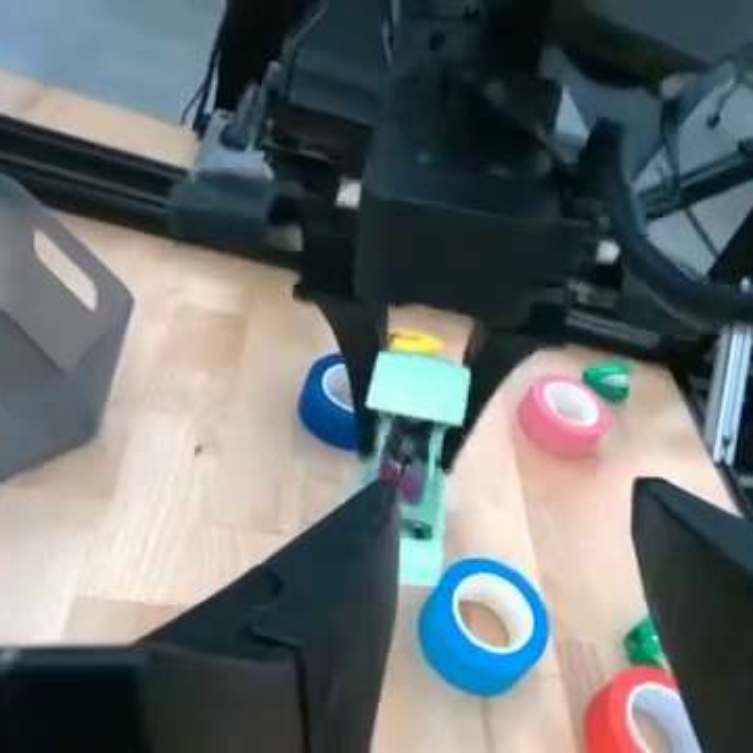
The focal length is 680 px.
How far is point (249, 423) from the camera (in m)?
0.395
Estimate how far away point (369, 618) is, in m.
0.082
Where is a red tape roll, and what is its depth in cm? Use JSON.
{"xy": [643, 689], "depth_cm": 33.5}
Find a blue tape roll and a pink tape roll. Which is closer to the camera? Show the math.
Blue tape roll: pixel (480, 668), depth ≈ 31.6 cm
Pink tape roll: pixel (563, 415), depth ≈ 49.0 cm
Compare the depths: 31.6 < 49.0
Closer to the camera: blue tape roll
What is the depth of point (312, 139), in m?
0.414
